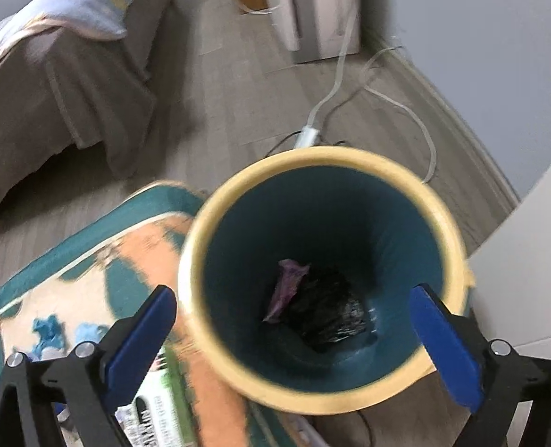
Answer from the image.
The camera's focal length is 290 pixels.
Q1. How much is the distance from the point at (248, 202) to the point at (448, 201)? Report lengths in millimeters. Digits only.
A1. 442

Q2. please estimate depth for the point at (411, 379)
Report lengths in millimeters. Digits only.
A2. 180

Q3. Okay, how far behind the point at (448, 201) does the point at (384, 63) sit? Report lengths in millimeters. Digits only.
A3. 230

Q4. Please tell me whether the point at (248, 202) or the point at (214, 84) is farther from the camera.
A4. point at (214, 84)

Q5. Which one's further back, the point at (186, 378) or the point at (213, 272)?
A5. point at (213, 272)

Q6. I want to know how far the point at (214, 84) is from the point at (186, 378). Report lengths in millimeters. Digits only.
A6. 882

